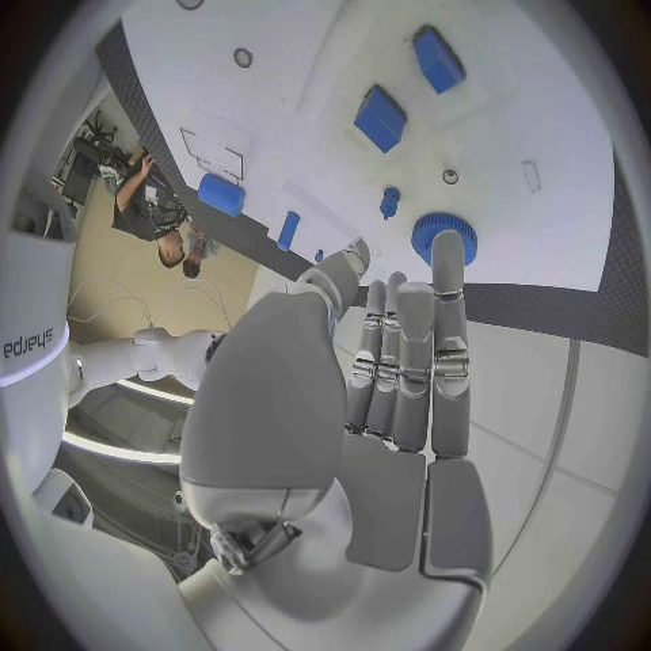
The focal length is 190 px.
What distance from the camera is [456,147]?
0.068 meters

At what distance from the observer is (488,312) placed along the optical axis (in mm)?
215

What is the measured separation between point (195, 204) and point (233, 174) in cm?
28.5

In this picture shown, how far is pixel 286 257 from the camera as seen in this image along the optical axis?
427 millimetres

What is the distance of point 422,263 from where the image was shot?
0.200 metres

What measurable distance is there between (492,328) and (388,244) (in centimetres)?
93.0

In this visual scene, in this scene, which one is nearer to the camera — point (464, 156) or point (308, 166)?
point (464, 156)

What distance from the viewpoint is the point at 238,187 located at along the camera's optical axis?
191mm

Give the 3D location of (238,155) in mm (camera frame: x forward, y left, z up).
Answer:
(116, 75, 115)

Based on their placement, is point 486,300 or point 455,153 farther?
point 486,300

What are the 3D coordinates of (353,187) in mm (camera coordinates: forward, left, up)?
(140, -21, 96)

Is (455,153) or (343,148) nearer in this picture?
(455,153)

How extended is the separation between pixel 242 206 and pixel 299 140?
16.1 cm

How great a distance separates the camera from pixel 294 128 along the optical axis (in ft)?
0.327

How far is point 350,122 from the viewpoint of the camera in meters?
0.083

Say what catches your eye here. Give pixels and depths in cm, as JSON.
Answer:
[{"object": "round blue toothed gear", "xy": [425, 238], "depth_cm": 13.8}]

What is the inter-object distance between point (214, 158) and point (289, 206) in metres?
0.092

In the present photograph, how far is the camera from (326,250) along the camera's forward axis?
0.869 feet
